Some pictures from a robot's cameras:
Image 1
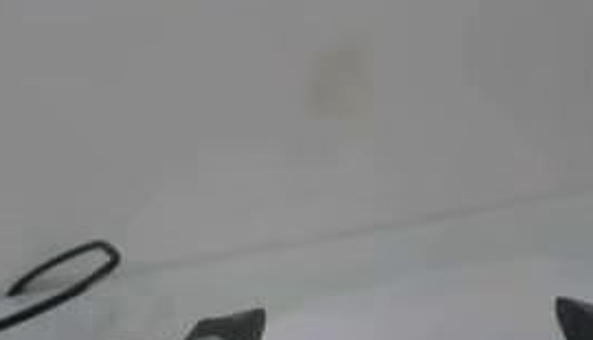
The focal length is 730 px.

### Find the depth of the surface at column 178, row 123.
0.646 m

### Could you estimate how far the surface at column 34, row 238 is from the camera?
0.667 m

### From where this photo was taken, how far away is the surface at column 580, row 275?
0.409 m

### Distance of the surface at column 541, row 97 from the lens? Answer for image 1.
0.640 m

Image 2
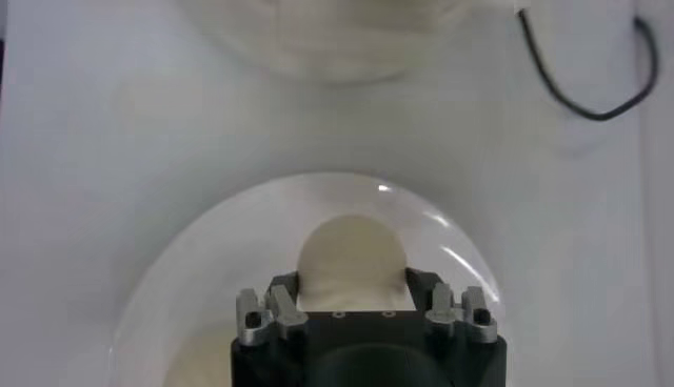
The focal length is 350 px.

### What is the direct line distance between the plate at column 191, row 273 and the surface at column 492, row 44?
0.346 m

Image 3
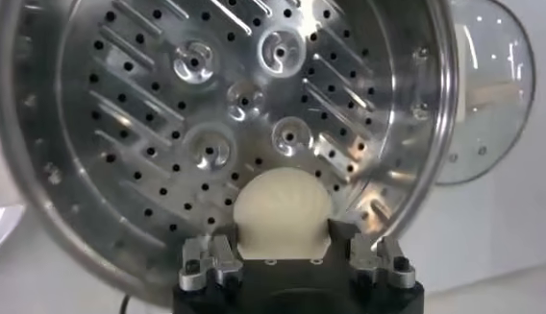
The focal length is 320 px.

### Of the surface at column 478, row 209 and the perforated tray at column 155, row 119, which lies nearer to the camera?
the perforated tray at column 155, row 119

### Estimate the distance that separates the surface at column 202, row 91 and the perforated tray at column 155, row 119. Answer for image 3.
0.044 m

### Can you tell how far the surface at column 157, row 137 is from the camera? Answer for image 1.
0.648 m

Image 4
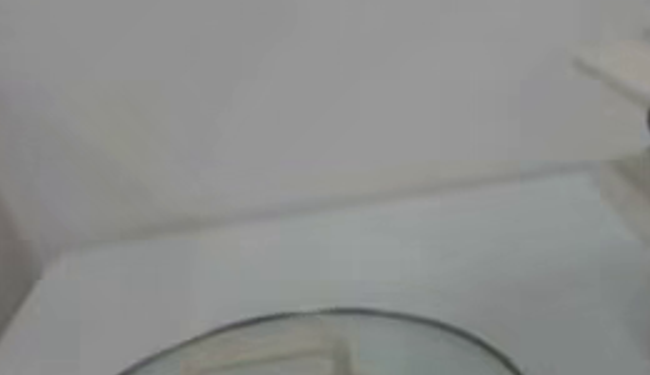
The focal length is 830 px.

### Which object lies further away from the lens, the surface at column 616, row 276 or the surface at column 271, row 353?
the surface at column 616, row 276

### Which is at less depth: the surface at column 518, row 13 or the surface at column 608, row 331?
the surface at column 608, row 331

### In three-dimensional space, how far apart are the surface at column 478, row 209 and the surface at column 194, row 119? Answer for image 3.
0.509 m

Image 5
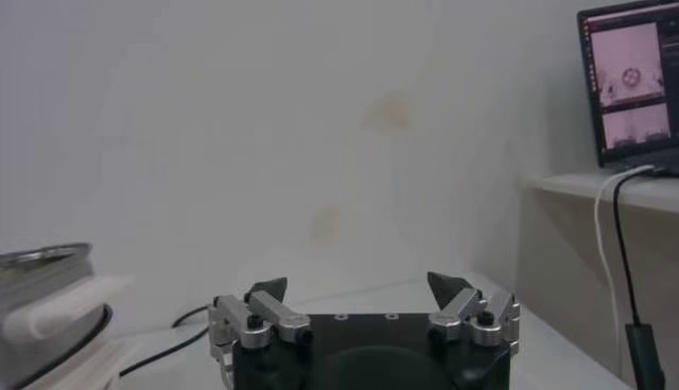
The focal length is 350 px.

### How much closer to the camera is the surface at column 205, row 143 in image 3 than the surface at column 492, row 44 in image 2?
0.075 m

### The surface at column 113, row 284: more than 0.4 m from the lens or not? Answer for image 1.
yes

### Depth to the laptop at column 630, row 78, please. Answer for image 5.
0.554 m

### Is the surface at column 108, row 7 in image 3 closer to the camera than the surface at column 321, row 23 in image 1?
yes

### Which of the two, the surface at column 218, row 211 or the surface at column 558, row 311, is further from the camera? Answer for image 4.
the surface at column 218, row 211

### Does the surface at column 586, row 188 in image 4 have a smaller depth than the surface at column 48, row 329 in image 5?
no

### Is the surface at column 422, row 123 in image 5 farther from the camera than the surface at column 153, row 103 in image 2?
yes

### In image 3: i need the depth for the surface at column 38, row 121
0.206 m

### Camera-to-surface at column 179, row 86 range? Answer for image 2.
0.278 m

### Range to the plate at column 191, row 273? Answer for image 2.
0.253 m

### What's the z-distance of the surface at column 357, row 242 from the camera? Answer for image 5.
0.660 m

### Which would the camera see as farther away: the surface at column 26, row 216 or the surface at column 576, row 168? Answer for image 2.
the surface at column 576, row 168

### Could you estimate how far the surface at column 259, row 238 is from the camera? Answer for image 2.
0.267 m

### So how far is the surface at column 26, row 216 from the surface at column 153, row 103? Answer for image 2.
0.121 m

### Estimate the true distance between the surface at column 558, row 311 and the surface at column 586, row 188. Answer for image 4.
0.185 m

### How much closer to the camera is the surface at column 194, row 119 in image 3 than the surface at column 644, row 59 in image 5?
0.293 m

